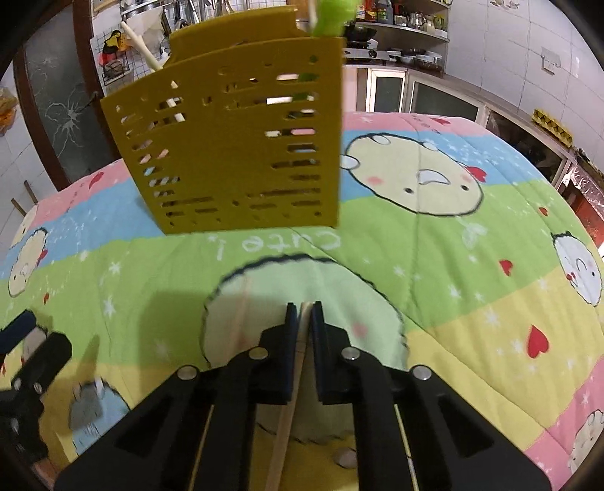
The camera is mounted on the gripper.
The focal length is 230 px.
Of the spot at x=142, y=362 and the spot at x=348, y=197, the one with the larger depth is the spot at x=348, y=197.
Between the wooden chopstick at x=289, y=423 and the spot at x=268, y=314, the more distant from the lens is the spot at x=268, y=314.
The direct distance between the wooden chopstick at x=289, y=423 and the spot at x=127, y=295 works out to 14.4 cm.
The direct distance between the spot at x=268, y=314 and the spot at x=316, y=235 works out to 6.7 cm.
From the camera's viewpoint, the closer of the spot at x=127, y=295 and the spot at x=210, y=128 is the spot at x=210, y=128.
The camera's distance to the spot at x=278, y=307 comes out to 13.0 cm.
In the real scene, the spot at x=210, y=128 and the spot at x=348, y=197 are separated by 12.1 cm, point to point.
